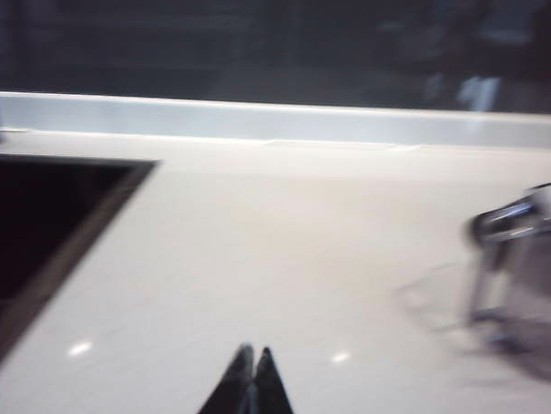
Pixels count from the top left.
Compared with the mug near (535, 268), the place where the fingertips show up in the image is lower.
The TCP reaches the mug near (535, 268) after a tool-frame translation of 14.5 centimeters right, 7.2 centimeters down and 12.5 centimeters forward.
